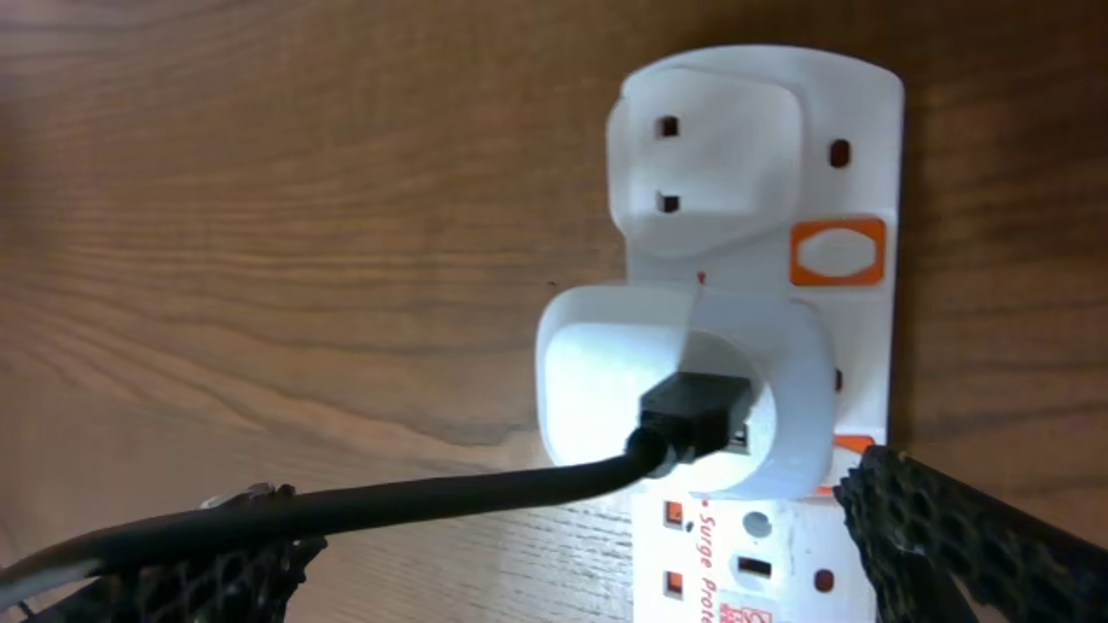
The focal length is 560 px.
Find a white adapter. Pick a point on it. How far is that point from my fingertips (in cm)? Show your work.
Where the fingertips would meet: pixel (547, 515), depth ~ 9.5 cm
White adapter: pixel (755, 127), depth ~ 13.3 cm
Forward = object depth - fingertip depth = 13.3 - 9.5 = 3.8 cm
Right of the fingertips ~ 4.9 cm
Down from the fingertips ~ -7.8 cm
Total distance = sqrt(forward**2 + right**2 + down**2) = sqrt(3.8**2 + 4.9**2 + (-7.8)**2) = 10.0 cm
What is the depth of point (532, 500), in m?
0.071
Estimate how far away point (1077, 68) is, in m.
0.129
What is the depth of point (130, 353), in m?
0.317
